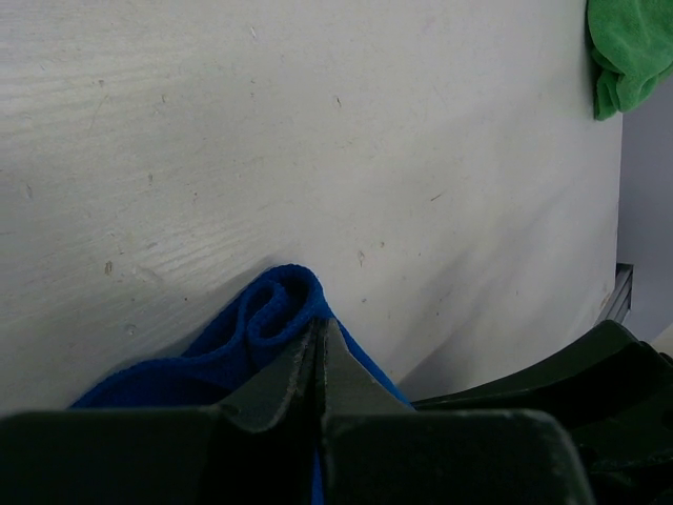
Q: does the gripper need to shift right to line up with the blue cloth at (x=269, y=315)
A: no
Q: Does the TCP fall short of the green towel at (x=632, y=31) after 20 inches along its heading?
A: no
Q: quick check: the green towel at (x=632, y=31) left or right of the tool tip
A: right
